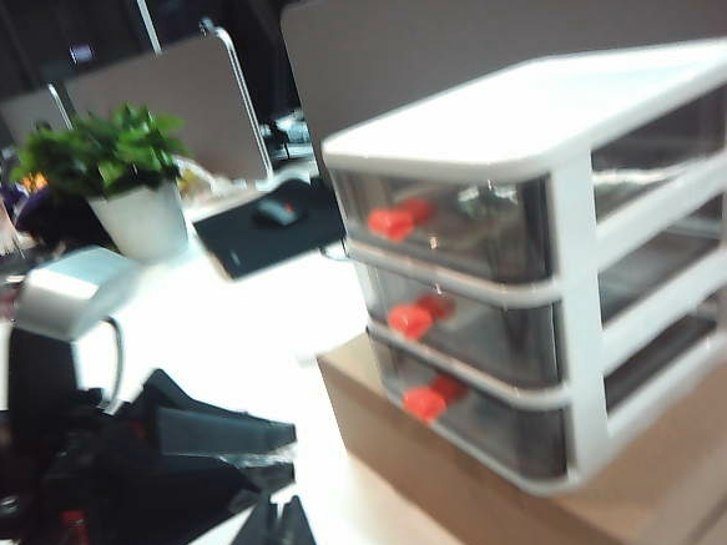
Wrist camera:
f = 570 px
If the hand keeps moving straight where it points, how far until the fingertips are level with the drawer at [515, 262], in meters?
0.132
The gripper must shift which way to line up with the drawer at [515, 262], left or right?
right
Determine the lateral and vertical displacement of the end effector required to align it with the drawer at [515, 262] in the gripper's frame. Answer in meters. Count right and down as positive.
(0.075, 0.021)
